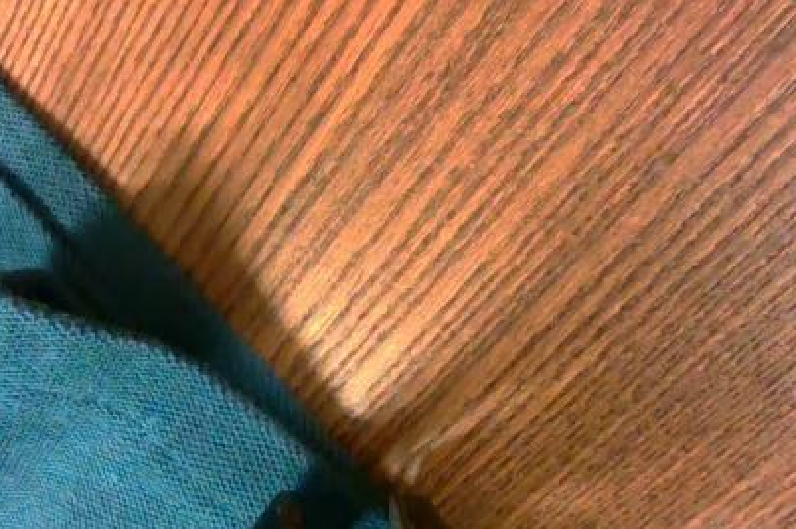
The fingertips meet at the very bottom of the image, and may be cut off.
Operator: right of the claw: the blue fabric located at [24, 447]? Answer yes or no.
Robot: no
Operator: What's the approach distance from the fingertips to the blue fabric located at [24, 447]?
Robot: The blue fabric located at [24, 447] is 22 mm ahead.
